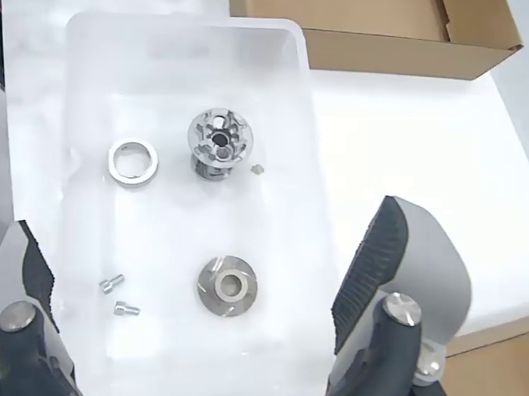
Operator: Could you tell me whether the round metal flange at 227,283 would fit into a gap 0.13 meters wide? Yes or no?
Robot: yes
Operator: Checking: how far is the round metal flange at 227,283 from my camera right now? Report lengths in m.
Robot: It's about 0.315 meters away.
